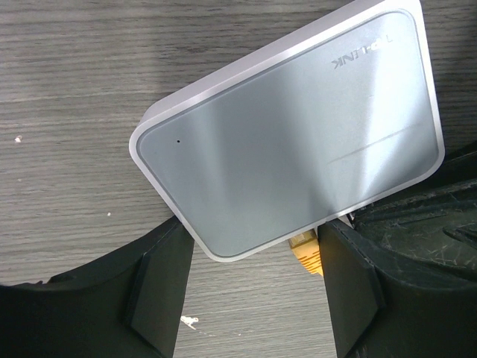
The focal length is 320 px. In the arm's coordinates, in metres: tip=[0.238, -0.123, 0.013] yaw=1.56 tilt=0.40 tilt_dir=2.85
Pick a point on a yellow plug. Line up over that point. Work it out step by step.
Yellow plug: at (303, 242)
Where the gripper would land: (253, 219)
Error right in the picture ~ 0.022 m
Error up in the picture ~ -0.009 m
Picture right, in the arm's axes = (cos(yaw), sin(yaw)) = (cos(1.56), sin(1.56)) = (0.011, 1.000)
Picture up, in the arm's axes = (-sin(yaw), cos(yaw)) = (-1.000, 0.011)
Move = error right * picture right + error up * picture up = 0.022 * (0.011, 1.000) + (-0.009) * (-1.000, 0.011) = (0.009, 0.022) m
New position = tip + move = (0.238, -0.123) + (0.009, 0.022) = (0.247, -0.101) m
Distance to move = sqrt(0.009**2 + 0.022**2) = 0.024 m
Lined up to begin with (within 0.02 m)? 0.024 >= 0.02, so no
